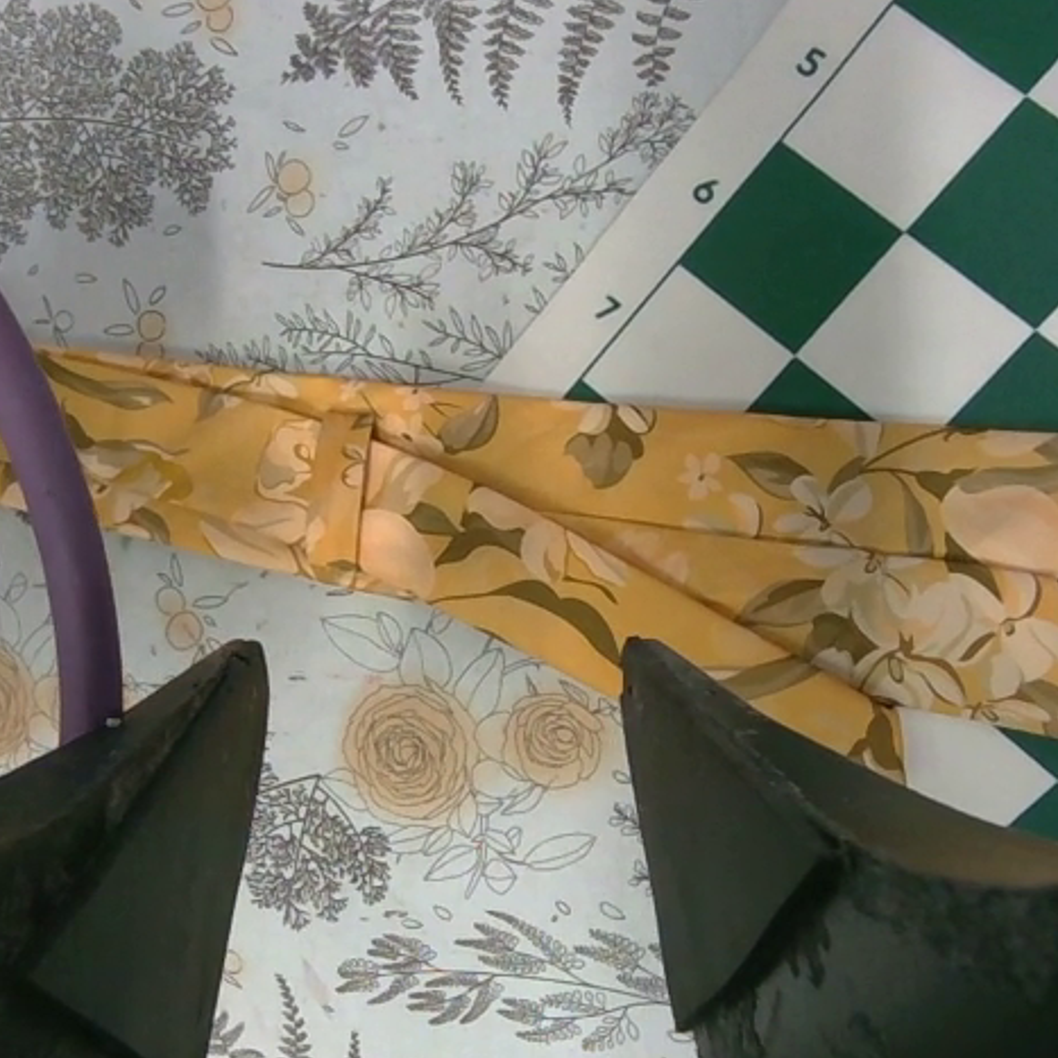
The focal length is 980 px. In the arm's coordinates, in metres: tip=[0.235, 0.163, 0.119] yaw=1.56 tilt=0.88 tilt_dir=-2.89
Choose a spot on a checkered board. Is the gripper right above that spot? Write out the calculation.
Checkered board: pixel (1013, 209)
Spot straight below the gripper: (572, 600)
Offset right in the picture ≈ 0.101 m
Offset up in the picture ≈ 0.091 m
Picture right, in the arm's axes = (cos(yaw), sin(yaw)) = (cos(1.56), sin(1.56)) = (0.011, 1.000)
Picture up, in the arm's axes = (-sin(yaw), cos(yaw)) = (-1.000, 0.011)
Move = offset right * picture right + offset up * picture up = 0.101 * (0.011, 1.000) + 0.091 * (-1.000, 0.011) = (-0.090, 0.102) m
Goal = tip + move = (0.235, 0.163) + (-0.090, 0.102) = (0.145, 0.265) m
Length of the move = sqrt((-0.090)^2 + 0.102^2) = 0.136 m
Lined up (within 0.02 m)? 0.136 >= 0.02, so no
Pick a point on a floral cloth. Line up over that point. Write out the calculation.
Floral cloth: pixel (834, 553)
Spot straight below the gripper: (572, 600)
Offset right in the picture ≈ 0.062 m
Offset up in the picture ≈ 0.012 m
Picture right, in the arm's axes = (cos(yaw), sin(yaw)) = (cos(1.56), sin(1.56)) = (0.011, 1.000)
Picture up, in the arm's axes = (-sin(yaw), cos(yaw)) = (-1.000, 0.011)
Move = offset right * picture right + offset up * picture up = 0.062 * (0.011, 1.000) + 0.012 * (-1.000, 0.011) = (-0.011, 0.062) m
Goal = tip + move = (0.235, 0.163) + (-0.011, 0.062) = (0.224, 0.225) m
Length of the move = sqrt((-0.011)^2 + 0.062^2) = 0.063 m
Lined up to begin with (within 0.02 m)? 0.063 >= 0.02, so no
